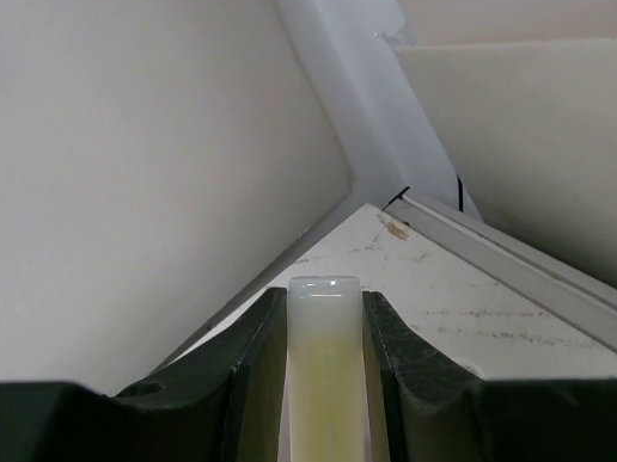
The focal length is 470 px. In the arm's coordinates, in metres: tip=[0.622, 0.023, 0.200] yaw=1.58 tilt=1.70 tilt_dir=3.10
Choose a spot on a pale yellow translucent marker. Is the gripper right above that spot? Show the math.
Pale yellow translucent marker: pixel (325, 373)
Going straight down, the gripper lands at: (325, 298)
Error right in the image ≈ -0.003 m
Error up in the image ≈ -0.020 m
Image right, in the arm's axes = (cos(yaw), sin(yaw)) = (cos(1.58), sin(1.58)) = (-0.009, 1.000)
Image up, in the arm's axes = (-sin(yaw), cos(yaw)) = (-1.000, -0.009)
Move = error right × image right + error up × image up = -0.003 × (-0.009, 1.000) + (-0.020) × (-1.000, -0.009) = (0.020, -0.003) m
Target = tip + move = (0.622, 0.023) + (0.020, -0.003) = (0.642, 0.020) m
Length of the move = √(0.020² + (-0.003)²) = 0.02022 m
Lined up (within 0.02 m)? 0.02022 ≥ 0.02, so no
